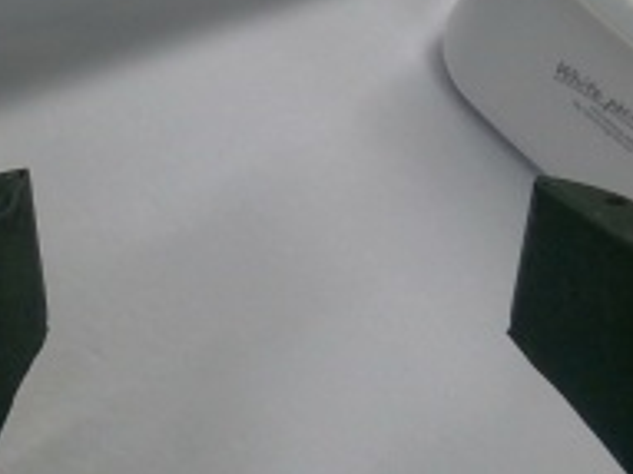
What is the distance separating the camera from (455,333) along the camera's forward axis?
19.3 centimetres

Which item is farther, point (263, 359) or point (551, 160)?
point (551, 160)

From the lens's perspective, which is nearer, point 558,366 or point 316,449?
point 558,366

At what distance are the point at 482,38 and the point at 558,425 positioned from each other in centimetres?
10.6

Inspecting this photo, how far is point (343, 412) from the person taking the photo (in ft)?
0.566

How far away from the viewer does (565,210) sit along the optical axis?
0.100m

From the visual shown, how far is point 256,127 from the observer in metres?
0.201

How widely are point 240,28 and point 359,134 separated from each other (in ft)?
0.158

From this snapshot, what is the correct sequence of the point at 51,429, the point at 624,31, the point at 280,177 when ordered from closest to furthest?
the point at 51,429 < the point at 624,31 < the point at 280,177

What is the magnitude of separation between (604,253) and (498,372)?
10.4 cm

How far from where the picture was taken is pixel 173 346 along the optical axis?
0.166m

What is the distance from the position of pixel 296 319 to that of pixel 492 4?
0.328 ft

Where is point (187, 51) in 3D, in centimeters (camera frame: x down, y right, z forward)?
(-5.3, -3.7, 20.5)

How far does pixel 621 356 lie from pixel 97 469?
0.106 meters

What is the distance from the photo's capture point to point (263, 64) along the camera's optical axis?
0.694ft

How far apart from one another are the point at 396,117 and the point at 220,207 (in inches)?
2.55

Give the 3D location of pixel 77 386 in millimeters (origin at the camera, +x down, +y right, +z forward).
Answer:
(33, -53, 154)

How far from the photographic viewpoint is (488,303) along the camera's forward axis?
0.200m

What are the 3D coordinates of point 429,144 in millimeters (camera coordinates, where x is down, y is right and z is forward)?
(-27, 33, 218)

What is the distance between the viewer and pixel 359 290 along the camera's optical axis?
0.619 ft

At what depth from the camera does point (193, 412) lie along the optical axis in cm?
16.0

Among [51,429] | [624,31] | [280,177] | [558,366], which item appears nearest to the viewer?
[558,366]

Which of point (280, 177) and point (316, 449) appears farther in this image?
point (280, 177)
